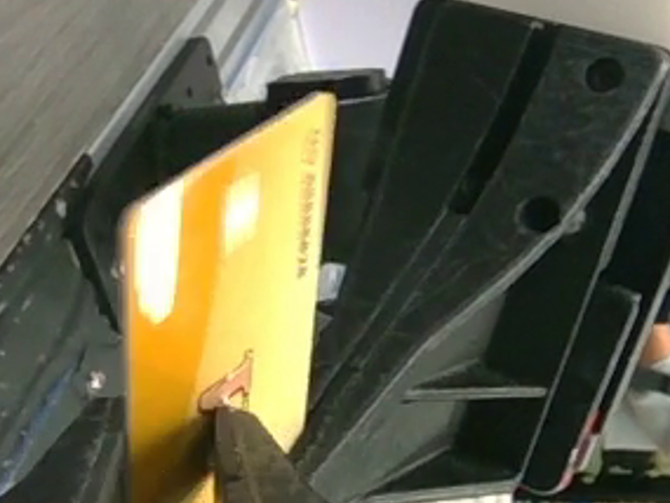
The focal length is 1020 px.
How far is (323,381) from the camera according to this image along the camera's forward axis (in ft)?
0.630

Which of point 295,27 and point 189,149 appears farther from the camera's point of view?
point 295,27

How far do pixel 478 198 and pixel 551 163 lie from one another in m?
0.016

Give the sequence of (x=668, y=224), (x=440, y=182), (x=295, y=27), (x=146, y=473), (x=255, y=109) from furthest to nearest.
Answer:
(x=295, y=27) → (x=255, y=109) → (x=668, y=224) → (x=440, y=182) → (x=146, y=473)

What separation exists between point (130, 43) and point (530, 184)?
346 mm

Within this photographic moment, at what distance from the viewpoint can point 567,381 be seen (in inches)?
9.26

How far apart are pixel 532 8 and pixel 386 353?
0.098 m

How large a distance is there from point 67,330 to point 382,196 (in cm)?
25.2

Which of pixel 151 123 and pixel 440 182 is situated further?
pixel 151 123

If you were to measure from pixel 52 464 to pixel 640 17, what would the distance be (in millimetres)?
181

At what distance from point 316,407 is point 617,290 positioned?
0.274 ft

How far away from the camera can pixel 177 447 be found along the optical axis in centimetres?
13.2

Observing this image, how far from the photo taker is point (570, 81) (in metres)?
0.222

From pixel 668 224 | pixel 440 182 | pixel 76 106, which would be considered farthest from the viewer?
pixel 76 106

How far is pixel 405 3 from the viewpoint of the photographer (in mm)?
782

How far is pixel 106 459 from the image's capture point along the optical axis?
4.43 inches

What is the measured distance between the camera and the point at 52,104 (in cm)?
43.4

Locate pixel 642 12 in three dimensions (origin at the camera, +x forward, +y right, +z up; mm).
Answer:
(240, 67, 53)

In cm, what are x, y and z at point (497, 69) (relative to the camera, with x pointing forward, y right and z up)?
(22.7, 3.4, 3.9)

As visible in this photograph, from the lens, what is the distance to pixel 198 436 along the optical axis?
0.138 metres

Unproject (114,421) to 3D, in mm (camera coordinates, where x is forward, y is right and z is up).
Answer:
(126, -28, -22)

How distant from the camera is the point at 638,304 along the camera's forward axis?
0.793 feet

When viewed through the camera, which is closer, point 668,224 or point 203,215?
point 203,215
